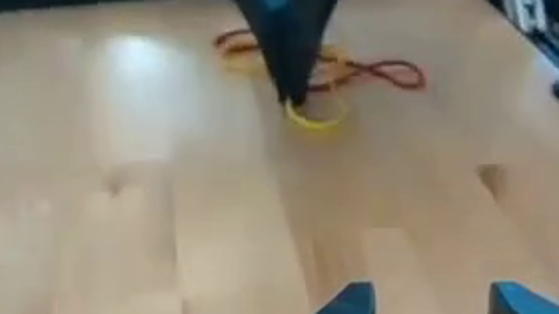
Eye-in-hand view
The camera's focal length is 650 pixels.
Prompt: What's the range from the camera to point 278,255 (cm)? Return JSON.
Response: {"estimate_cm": 26.4}

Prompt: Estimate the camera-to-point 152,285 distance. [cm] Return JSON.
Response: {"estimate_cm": 25.6}

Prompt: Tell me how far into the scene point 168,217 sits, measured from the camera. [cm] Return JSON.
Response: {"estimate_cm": 28.8}

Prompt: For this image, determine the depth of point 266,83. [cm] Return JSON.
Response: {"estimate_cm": 38.2}

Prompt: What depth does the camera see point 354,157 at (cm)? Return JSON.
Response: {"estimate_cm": 31.6}

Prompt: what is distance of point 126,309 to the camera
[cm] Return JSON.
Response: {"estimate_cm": 24.7}

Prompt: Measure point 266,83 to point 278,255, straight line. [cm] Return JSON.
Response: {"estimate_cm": 14.4}

